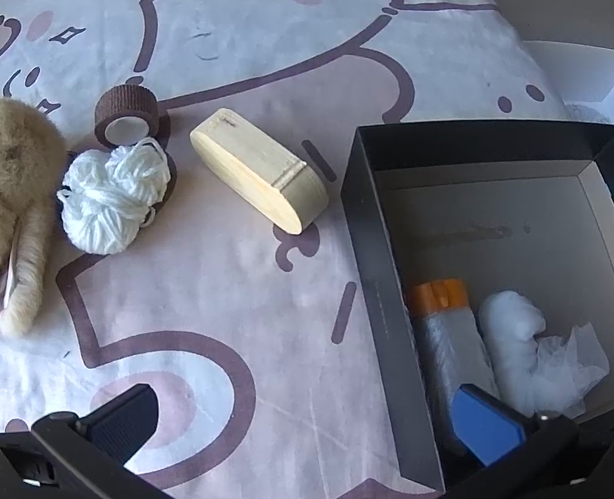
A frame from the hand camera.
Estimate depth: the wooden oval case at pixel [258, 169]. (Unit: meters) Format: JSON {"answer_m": 0.239}
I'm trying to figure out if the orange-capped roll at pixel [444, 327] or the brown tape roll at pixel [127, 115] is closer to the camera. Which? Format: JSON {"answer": "orange-capped roll"}
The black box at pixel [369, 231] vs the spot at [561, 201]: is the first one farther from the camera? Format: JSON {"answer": false}
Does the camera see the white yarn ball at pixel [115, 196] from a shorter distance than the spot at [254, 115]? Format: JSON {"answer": true}
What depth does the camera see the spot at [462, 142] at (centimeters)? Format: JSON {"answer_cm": 24.6}
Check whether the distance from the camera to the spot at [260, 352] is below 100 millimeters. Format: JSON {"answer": false}
